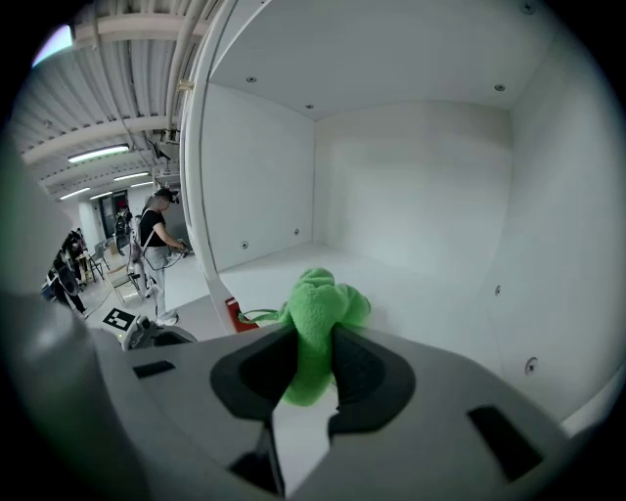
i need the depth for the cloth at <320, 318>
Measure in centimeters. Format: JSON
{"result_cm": 9.7}
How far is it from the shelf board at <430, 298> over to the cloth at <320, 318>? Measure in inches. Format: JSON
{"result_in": 7.2}
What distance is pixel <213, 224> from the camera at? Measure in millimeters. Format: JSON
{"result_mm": 200}
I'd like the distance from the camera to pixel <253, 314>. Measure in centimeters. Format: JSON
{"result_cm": 15.9}
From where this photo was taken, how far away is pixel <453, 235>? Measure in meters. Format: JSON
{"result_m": 0.192}
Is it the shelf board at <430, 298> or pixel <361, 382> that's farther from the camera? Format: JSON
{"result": "shelf board at <430, 298>"}
